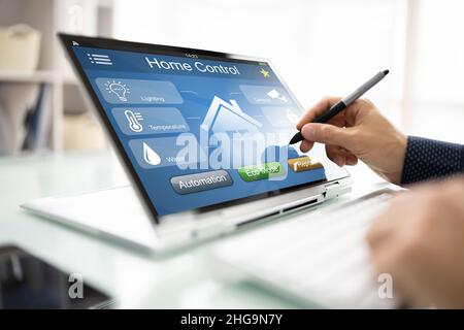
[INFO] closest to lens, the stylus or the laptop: laptop
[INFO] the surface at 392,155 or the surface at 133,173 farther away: surface at 392,155
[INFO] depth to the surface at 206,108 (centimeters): 63.7
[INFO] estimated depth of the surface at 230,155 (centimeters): 62.1
